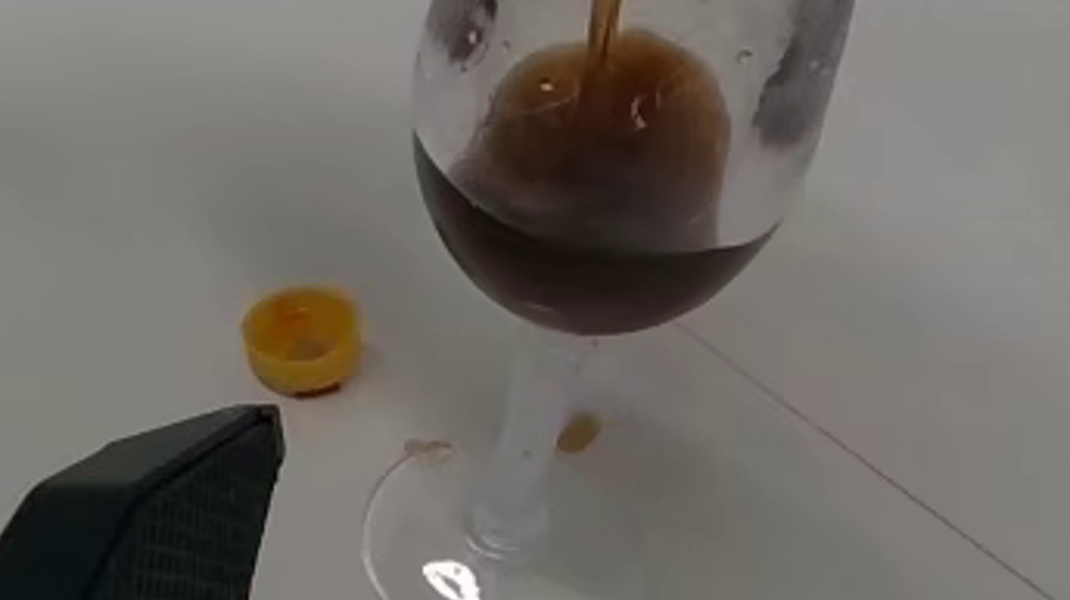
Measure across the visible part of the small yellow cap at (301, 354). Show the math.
Physical size ≈ 2.9 cm
Edges: (301, 287), (301, 396)
Size in pixels = 396 - 287 = 109 px
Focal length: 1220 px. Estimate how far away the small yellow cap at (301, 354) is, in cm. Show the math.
Depth = focal length · physical size / size in pixels = 1220 · 2.9 / 109 = 32.5 cm
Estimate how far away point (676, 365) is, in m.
0.35
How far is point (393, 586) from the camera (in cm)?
27.7
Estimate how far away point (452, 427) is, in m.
0.32
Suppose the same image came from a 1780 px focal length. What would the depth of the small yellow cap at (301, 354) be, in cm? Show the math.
Depth = focal length · physical size / size in pixels = 1780 · 2.9 / 109 = 47.4 cm
